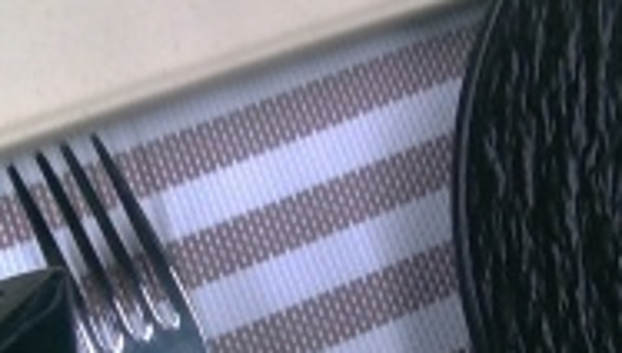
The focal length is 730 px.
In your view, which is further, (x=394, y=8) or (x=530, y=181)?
(x=394, y=8)

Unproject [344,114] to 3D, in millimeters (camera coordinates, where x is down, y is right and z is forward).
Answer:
(-14, 8, 167)

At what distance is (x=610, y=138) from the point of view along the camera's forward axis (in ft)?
0.51

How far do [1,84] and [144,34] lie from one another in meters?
0.03

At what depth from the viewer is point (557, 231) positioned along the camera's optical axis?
145 millimetres

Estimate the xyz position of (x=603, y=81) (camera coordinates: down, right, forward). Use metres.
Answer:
(-0.020, 0.063, 0.156)

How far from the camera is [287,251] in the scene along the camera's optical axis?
0.16m

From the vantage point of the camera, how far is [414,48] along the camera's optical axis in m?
0.17

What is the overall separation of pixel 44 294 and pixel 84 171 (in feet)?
0.25

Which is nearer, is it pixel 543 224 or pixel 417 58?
pixel 543 224

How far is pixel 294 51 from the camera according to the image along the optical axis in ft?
0.55

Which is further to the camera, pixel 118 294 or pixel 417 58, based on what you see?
pixel 417 58

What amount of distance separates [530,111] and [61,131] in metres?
0.10

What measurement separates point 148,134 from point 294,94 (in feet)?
0.11

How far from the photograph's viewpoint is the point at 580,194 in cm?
14.9

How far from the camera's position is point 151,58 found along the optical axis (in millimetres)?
166

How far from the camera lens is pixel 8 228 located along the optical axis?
154mm

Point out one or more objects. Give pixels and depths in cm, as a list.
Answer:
- striped placemat (330, 211): 16.1 cm
